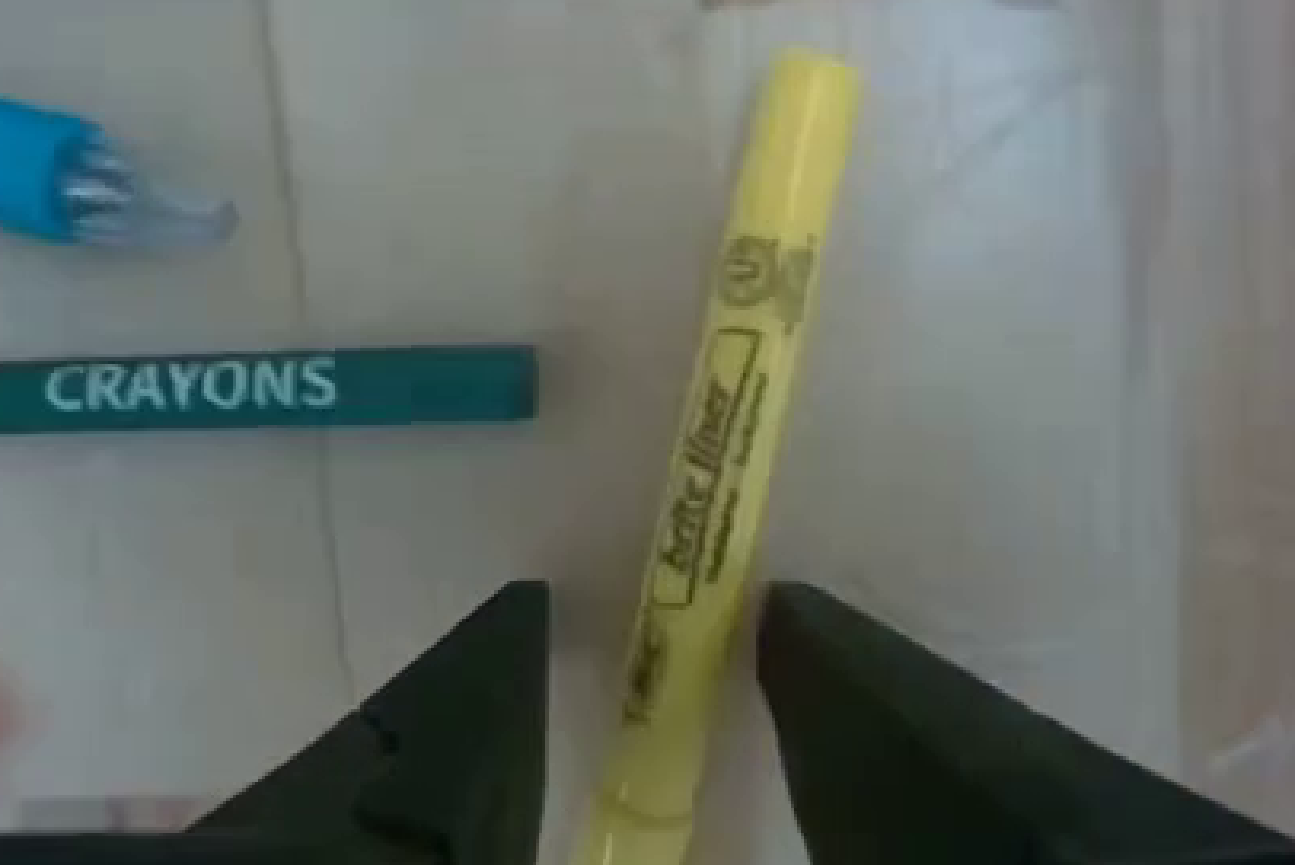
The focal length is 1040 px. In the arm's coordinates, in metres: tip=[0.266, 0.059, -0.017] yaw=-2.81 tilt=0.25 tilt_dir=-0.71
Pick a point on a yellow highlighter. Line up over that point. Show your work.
Yellow highlighter: at (709, 406)
Spot straight below the gripper: (666, 621)
Error right in the image ≈ 0.004 m
Error up in the image ≈ 0.023 m
Image right, in the arm's axes = (cos(yaw), sin(yaw)) = (cos(-2.81), sin(-2.81)) = (-0.946, -0.326)
Image up, in the arm's axes = (-sin(yaw), cos(yaw)) = (0.326, -0.946)
Move = error right × image right + error up × image up = 0.004 × (-0.946, -0.326) + 0.023 × (0.326, -0.946) = (0.004, -0.023) m
New position = tip + move = (0.266, 0.059) + (0.004, -0.023) = (0.270, 0.036) m
Distance to move = √(0.004² + (-0.023)²) = 0.023 m
Lined up already (within 0.02 m)? 0.023 ≥ 0.02, so no
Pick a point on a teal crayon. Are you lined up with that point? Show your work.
Teal crayon: at (154, 391)
Spot straight below the gripper: (666, 621)
Error right in the image ≈ -0.052 m
Error up in the image ≈ 0.024 m
Image right, in the arm's axes = (cos(yaw), sin(yaw)) = (cos(-2.81), sin(-2.81)) = (-0.946, -0.326)
Image up, in the arm's axes = (-sin(yaw), cos(yaw)) = (0.326, -0.946)
Move = error right × image right + error up × image up = -0.052 × (-0.946, -0.326) + 0.024 × (0.326, -0.946) = (0.057, -0.006) m
New position = tip + move = (0.266, 0.059) + (0.057, -0.006) = (0.323, 0.053) m
Distance to move = √(0.057² + (-0.006)²) = 0.057 m
Lined up (within 0.02 m)? 0.057 ≥ 0.02, so no
